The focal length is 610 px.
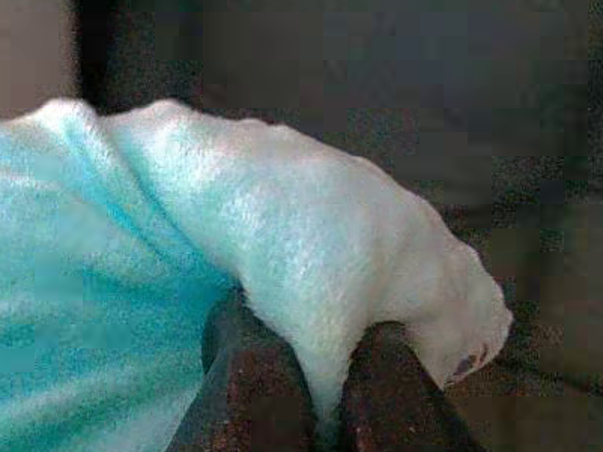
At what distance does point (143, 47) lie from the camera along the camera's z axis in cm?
88.8

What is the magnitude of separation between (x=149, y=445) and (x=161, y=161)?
48 millimetres

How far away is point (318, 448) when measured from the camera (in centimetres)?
7.1

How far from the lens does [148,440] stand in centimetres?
9.5

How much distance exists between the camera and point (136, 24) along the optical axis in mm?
890

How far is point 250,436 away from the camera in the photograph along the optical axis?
62 mm

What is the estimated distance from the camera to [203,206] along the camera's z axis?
0.313 feet

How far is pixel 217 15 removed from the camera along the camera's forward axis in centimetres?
81.7

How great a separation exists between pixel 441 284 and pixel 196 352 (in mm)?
44

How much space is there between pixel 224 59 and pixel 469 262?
0.743 m

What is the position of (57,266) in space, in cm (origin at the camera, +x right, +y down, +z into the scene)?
(-4.2, 0.7, 10.2)

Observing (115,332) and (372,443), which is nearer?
(372,443)

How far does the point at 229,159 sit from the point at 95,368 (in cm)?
4.2

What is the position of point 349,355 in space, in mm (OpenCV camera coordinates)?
(6, 16, 75)

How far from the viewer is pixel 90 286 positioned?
104 millimetres

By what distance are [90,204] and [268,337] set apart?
1.97 inches

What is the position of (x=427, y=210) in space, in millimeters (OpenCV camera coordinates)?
(21, -2, 107)

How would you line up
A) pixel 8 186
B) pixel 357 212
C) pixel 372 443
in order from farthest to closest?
pixel 8 186 → pixel 357 212 → pixel 372 443

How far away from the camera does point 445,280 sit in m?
0.101

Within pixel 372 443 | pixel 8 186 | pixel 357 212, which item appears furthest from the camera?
pixel 8 186

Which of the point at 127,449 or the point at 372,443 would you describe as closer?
the point at 372,443

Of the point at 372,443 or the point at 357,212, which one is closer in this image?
the point at 372,443
